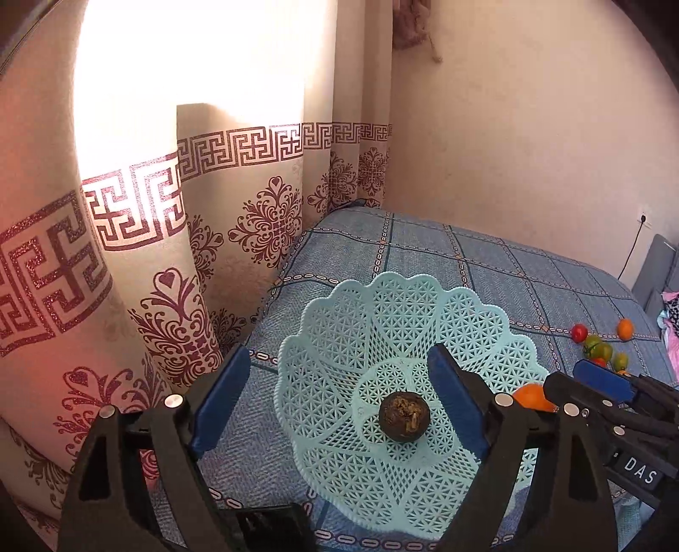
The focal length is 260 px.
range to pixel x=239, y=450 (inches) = 6
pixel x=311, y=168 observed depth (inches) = 17
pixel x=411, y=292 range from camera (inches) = 10
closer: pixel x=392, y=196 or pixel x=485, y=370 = pixel x=485, y=370
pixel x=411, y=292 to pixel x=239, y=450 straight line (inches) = 8
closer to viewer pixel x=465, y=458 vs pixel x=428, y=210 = pixel x=465, y=458
